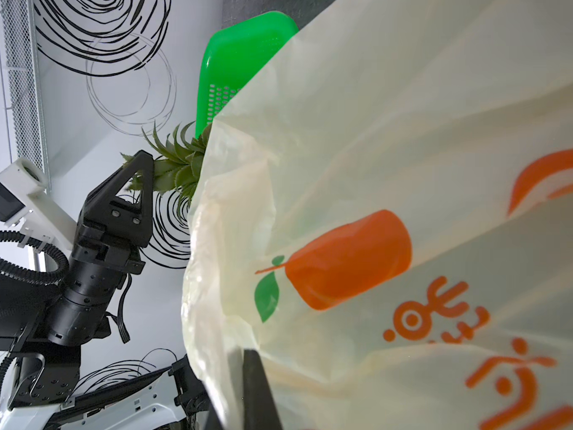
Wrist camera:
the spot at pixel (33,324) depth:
0.237 m
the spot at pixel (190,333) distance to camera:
0.087 m
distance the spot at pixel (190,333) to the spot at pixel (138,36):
0.681 m
